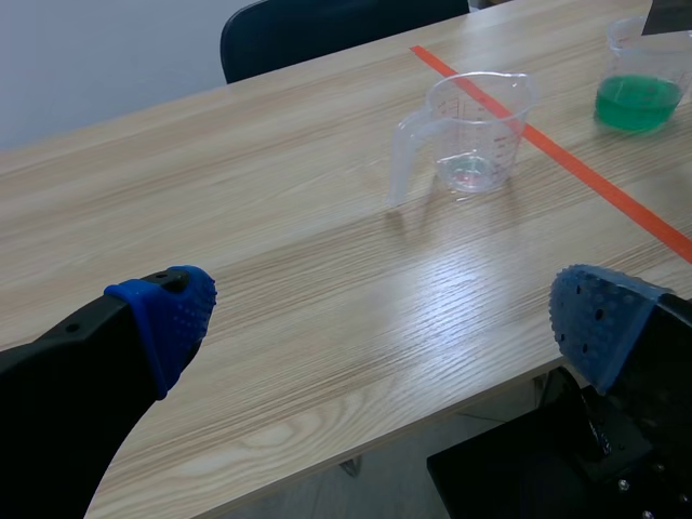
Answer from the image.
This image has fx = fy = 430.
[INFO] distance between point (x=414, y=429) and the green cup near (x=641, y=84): 401mm
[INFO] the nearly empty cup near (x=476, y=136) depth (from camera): 364mm
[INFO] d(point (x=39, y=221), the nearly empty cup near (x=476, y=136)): 484mm
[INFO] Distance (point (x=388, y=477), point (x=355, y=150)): 748mm
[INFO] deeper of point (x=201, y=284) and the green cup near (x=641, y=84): the green cup near (x=641, y=84)
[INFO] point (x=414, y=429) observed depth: 280mm
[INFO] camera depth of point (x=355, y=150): 493mm
